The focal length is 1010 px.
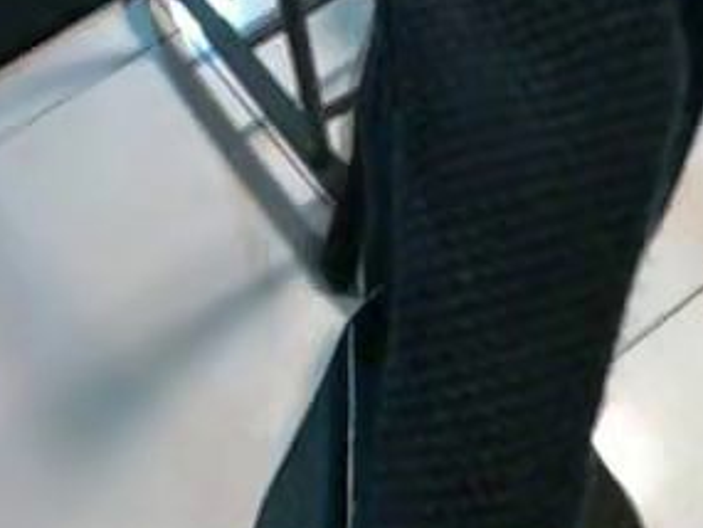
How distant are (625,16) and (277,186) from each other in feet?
2.942

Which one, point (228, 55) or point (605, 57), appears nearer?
point (605, 57)

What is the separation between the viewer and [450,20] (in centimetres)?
6.4

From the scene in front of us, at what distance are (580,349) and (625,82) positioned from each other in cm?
1.7

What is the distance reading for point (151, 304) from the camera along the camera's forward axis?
36.02 inches

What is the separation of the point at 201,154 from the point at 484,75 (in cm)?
94.0

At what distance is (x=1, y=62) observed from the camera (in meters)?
1.068

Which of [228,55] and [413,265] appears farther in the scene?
[228,55]

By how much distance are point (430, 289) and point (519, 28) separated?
0.017 meters

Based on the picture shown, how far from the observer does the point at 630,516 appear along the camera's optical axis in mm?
76

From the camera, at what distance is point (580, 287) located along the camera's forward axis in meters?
0.064

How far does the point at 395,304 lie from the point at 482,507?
1.4 centimetres

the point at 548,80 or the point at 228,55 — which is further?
the point at 228,55

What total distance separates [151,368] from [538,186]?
0.852 metres

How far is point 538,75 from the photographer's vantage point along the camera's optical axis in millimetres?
62

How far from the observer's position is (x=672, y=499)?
2.596ft

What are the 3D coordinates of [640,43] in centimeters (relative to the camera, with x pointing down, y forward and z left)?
(-1.4, 6.3, -1.8)

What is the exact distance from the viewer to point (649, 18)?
63 mm

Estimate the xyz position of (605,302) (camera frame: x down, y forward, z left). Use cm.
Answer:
(0.2, 6.4, -1.6)

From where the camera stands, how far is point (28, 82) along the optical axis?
1.069 metres

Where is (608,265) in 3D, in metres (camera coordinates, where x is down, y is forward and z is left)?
(0.000, 0.064, -0.016)
